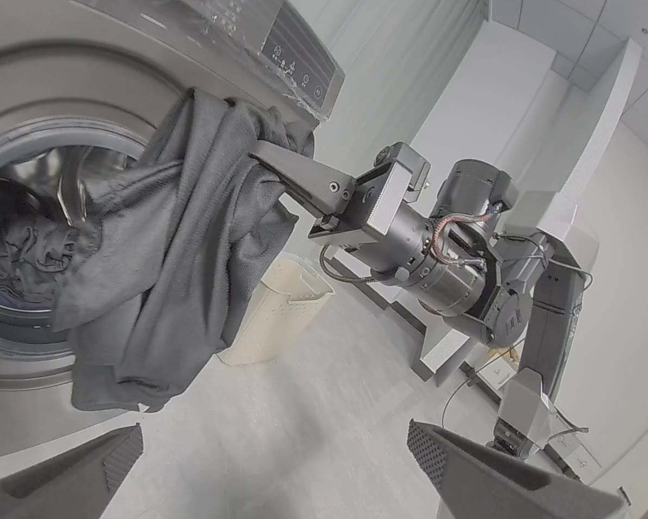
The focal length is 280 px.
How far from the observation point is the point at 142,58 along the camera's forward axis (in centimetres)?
18.8

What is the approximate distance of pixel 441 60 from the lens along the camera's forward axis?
191.2cm

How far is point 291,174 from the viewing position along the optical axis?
187 mm

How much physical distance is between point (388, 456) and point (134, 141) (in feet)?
4.171

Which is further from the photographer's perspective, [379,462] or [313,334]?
[313,334]

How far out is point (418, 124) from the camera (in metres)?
2.339

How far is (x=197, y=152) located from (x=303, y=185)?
72 mm

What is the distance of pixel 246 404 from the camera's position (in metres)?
0.804

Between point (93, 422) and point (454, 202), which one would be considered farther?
point (93, 422)

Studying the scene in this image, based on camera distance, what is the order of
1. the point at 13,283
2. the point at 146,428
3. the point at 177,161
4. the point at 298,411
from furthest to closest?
1. the point at 298,411
2. the point at 146,428
3. the point at 13,283
4. the point at 177,161

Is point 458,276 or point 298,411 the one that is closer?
point 458,276

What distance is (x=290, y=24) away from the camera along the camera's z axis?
286mm

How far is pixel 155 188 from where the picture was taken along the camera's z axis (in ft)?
0.476

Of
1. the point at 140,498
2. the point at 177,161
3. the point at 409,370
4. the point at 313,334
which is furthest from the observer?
the point at 409,370

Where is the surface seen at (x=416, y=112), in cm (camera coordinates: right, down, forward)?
(76.2, -116.5, 214.1)

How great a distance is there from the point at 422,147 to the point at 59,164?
2.559 metres

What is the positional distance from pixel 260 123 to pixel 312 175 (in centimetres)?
5.0

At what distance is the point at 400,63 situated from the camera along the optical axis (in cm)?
154.3

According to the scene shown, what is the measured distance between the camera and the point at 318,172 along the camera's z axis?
0.631 feet

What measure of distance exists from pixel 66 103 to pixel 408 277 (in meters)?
0.322

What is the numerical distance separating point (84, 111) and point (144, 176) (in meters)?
0.144

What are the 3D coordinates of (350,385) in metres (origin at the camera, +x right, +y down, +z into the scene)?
(0.139, 0.589, 1.264)

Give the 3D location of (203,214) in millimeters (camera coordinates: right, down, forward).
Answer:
(-73, -29, 163)
